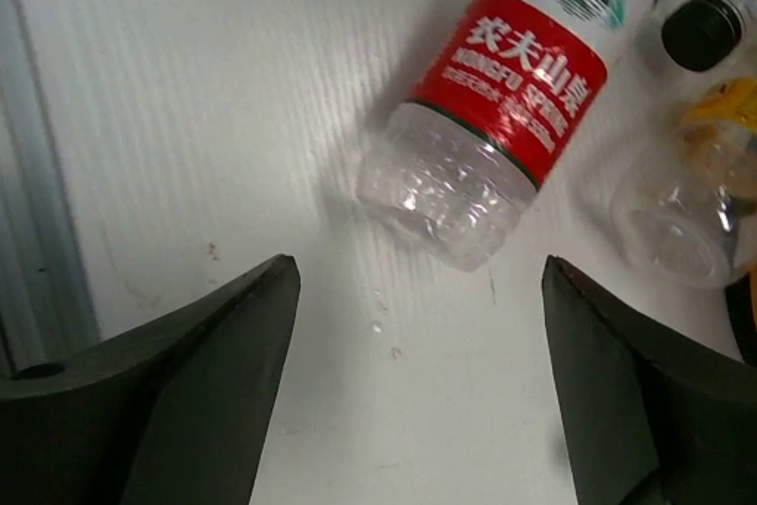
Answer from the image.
the printed label at <520, 71> fingertip range = 82 millimeters
